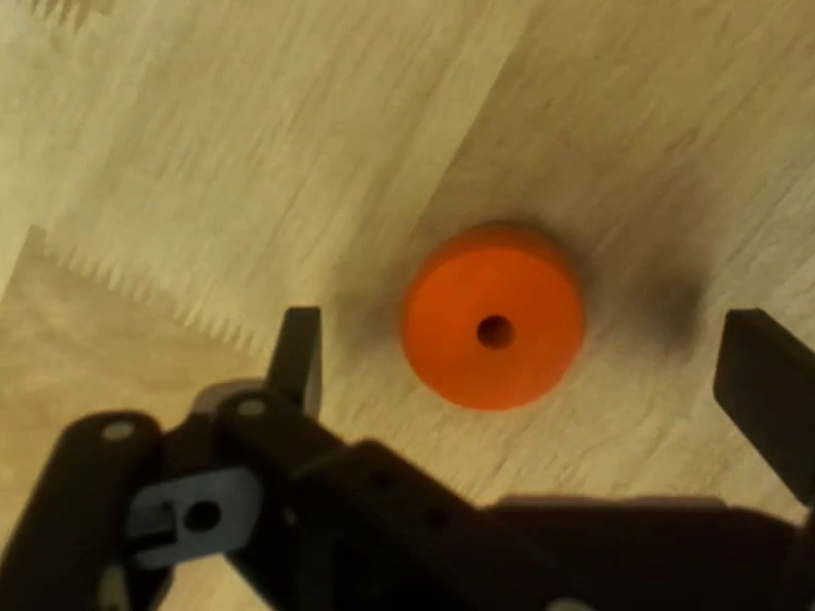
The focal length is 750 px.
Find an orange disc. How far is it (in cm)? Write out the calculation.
Pixel: (491, 303)
Edge pixels: (492, 226), (492, 409)
Apparent span = 409 - 226 = 183 px
True span ≈ 3.8 cm
Distance = focal length · true span / apparent span = 750 · 3.8 / 183 = 15.6 cm
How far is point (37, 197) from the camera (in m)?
0.166
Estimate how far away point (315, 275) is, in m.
0.169
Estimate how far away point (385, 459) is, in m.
0.095
